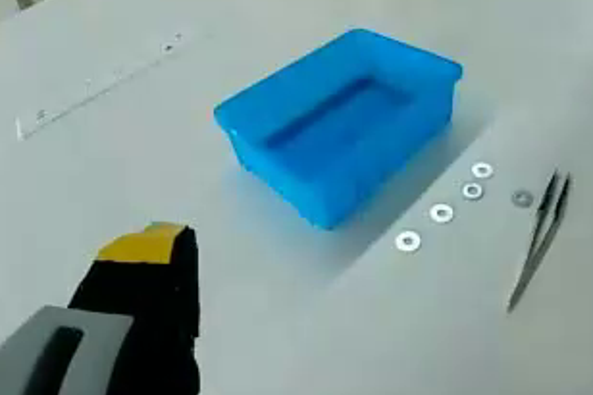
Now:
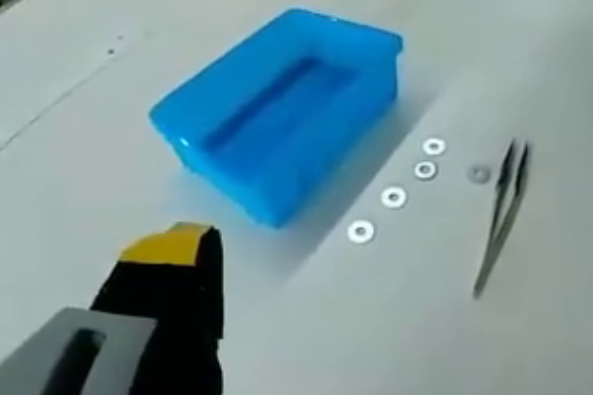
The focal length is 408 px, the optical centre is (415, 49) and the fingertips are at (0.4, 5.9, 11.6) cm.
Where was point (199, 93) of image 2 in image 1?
[263, 97]
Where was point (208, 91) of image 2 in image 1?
[272, 96]
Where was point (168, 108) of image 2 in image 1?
[232, 108]
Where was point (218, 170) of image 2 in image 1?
[275, 171]
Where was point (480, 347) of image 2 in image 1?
[508, 358]
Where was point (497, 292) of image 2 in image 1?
[529, 309]
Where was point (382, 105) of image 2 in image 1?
[436, 126]
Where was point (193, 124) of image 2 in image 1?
[255, 125]
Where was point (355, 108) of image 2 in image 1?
[411, 127]
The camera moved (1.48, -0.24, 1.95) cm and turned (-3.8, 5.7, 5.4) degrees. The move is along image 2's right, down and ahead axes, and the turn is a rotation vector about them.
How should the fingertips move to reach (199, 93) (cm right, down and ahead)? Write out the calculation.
In image 1: (263, 97)
Lens distortion: too large to triangulate
Depth ≈ 27.7 cm
Right of the camera ≈ -16.4 cm
Down from the camera ≈ 3.3 cm
From the fingertips = (right, down, depth) − fingertips = (-16.4, 3.3, 27.7) − (0.4, 5.9, 11.6) = (-16.8, -2.6, 16.1) cm
Between the fingers? no
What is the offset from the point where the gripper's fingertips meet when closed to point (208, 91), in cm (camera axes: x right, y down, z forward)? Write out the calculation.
In image 1: (272, 96)
Lens distortion: too large to triangulate
Depth ≈ 28.6 cm
Right of the camera ≈ -16.0 cm
Down from the camera ≈ 3.2 cm
From the fingertips = (right, down, depth) − fingertips = (-16.0, 3.2, 28.6) − (0.4, 5.9, 11.6) = (-16.4, -2.7, 17.0) cm
Between the fingers? no
